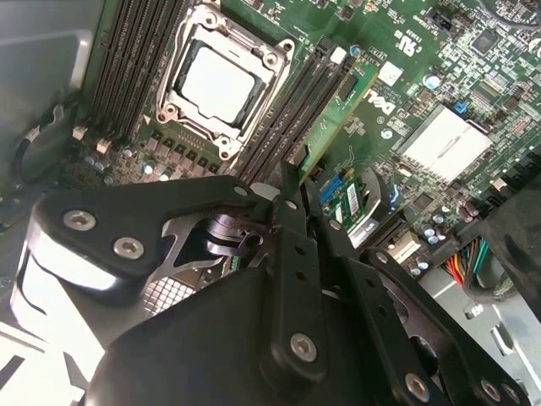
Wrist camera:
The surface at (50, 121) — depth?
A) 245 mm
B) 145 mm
A
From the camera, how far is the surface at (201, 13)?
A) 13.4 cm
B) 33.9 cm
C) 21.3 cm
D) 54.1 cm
C
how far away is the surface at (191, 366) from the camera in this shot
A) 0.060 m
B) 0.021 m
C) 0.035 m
A
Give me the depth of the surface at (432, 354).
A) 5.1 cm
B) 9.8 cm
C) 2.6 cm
B
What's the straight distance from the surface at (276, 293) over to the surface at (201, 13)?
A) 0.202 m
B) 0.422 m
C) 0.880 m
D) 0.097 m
A
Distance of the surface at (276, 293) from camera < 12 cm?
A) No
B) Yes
B
